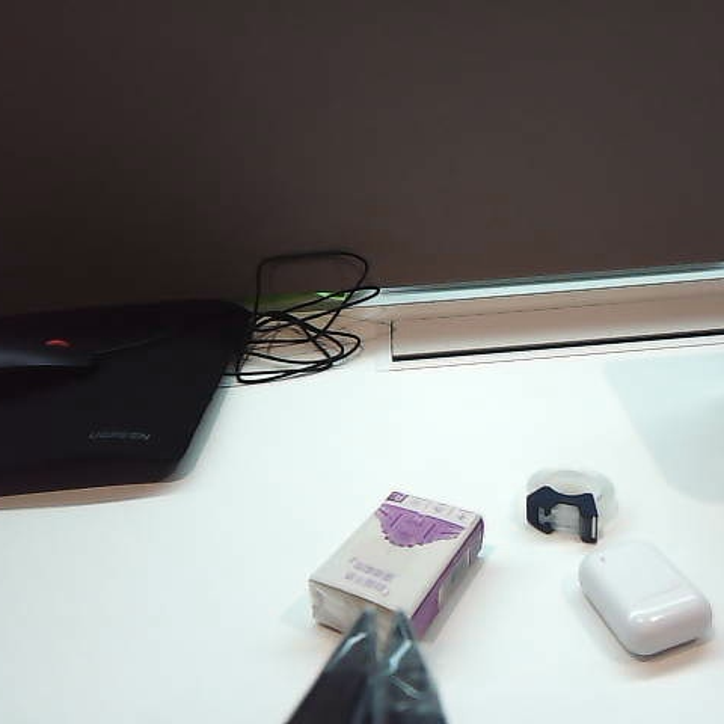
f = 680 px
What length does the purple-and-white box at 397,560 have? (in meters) It's about 0.080 meters long.
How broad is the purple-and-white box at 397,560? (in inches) About 2.2 inches across.
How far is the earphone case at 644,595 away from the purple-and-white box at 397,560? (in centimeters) Roughly 11.0 centimeters.
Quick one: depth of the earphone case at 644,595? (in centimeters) About 29.7 centimeters from the camera.
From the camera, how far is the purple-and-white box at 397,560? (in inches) Roughly 12.3 inches from the viewpoint.
